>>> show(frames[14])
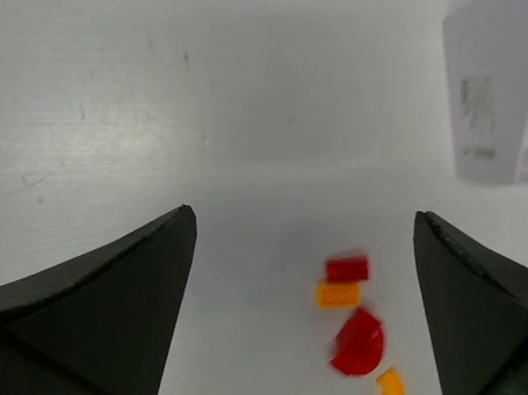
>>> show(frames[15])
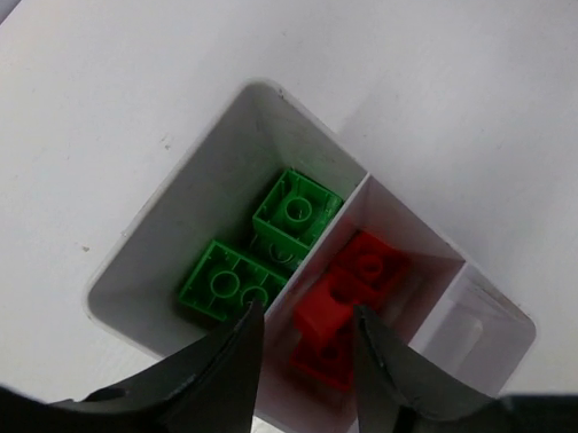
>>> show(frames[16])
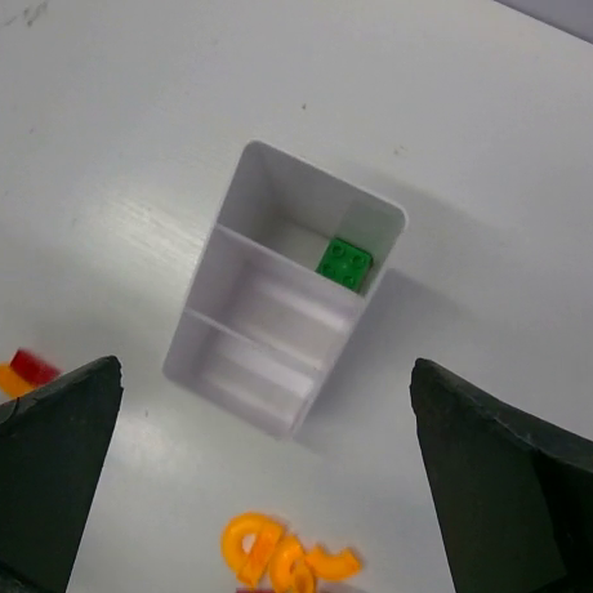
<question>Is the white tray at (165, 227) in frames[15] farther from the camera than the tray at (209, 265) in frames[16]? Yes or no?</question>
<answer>no</answer>
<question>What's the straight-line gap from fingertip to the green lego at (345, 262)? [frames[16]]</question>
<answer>22.6 cm</answer>
